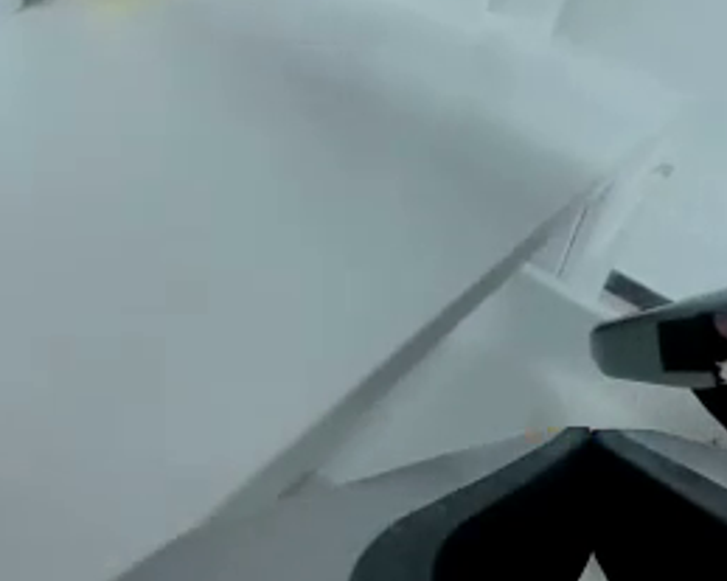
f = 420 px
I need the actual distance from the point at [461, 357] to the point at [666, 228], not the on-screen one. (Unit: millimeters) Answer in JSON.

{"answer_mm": 981}

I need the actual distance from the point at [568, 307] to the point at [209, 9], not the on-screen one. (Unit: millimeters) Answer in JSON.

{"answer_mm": 421}

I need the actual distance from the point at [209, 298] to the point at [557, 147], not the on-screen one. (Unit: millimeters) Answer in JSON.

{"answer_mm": 221}

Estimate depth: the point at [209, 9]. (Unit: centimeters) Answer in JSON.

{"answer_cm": 37.8}

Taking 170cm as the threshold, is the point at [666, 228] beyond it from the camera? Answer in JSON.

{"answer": false}

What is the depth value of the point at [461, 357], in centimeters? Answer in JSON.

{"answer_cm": 36.9}

